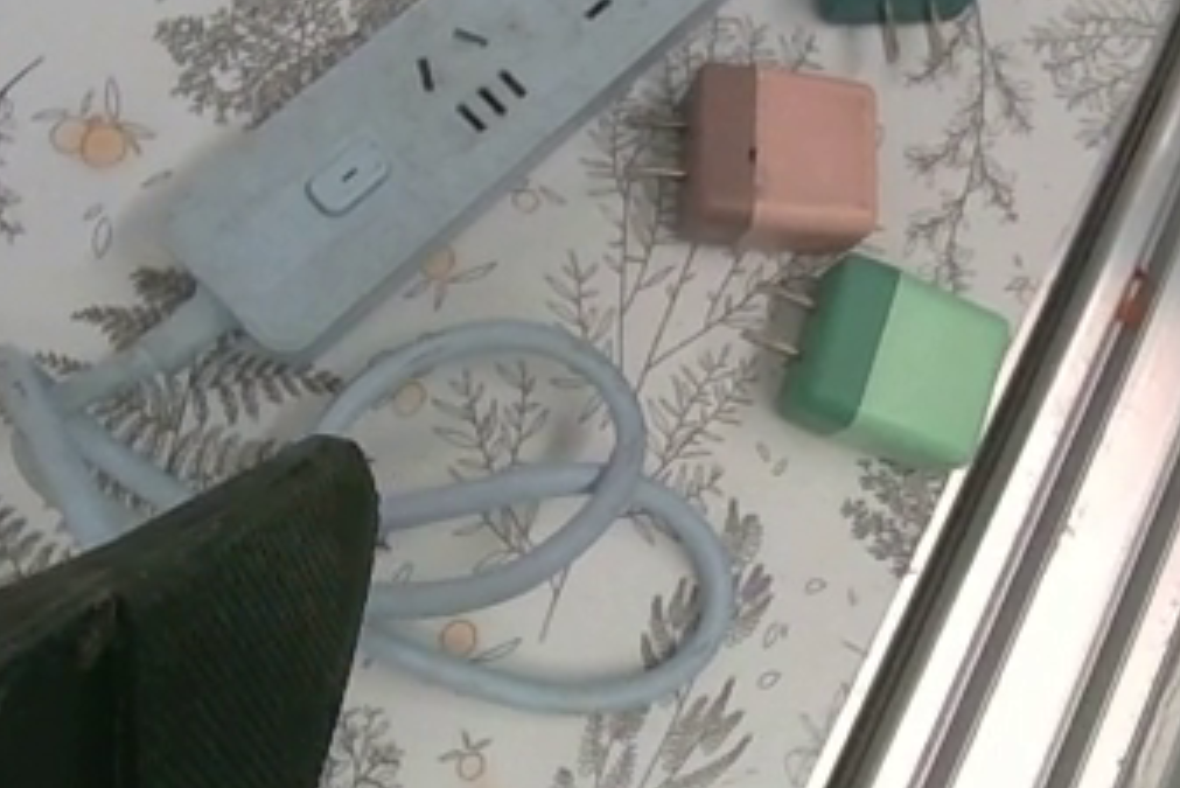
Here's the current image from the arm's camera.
### If someone looked at this image through the back of the sheet, on which side of the grey-blue power strip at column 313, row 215 would they see the green plug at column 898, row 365, left or right?
Left.

### If the image were rotated 180 degrees, which side of the green plug would the grey-blue power strip be on, right or left?
Right.

